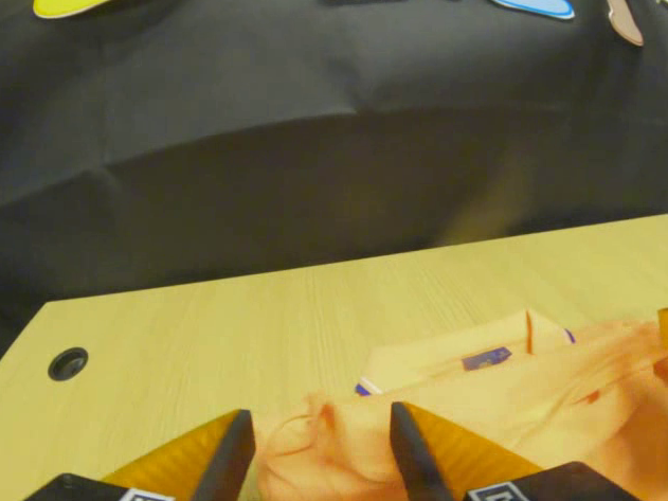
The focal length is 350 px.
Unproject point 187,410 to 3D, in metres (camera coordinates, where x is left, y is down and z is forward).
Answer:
(0.114, 0.141, 0.220)

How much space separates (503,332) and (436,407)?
0.11 m

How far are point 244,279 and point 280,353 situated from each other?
0.15 m

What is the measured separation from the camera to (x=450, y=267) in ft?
1.22

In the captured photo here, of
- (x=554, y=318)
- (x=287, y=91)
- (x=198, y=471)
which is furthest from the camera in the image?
(x=287, y=91)

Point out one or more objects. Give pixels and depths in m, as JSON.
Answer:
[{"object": "table", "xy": [191, 346], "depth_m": 0.290}, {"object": "shirt", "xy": [487, 429], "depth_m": 0.169}]

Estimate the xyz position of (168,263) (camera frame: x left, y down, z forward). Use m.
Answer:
(0.219, 0.017, 0.412)

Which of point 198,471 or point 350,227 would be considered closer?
point 198,471

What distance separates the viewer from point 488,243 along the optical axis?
0.41 m

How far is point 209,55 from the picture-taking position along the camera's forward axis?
1.011 ft

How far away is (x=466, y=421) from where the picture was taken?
0.17m

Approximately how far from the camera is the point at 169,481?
0.239ft

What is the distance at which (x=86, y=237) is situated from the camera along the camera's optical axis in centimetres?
38.3

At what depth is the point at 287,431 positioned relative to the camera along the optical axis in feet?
0.63

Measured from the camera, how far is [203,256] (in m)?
0.41

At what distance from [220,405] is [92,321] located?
0.796ft

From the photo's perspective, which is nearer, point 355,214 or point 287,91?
point 287,91
